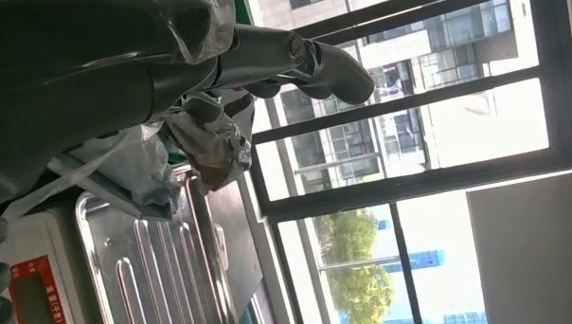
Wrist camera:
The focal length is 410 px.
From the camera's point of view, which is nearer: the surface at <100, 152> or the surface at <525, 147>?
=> the surface at <100, 152>
